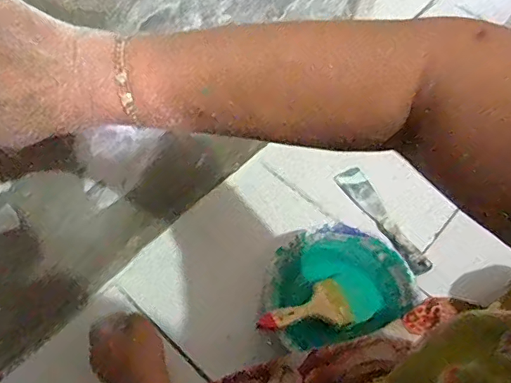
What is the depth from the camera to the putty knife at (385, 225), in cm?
73.4
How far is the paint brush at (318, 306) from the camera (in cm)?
61.2
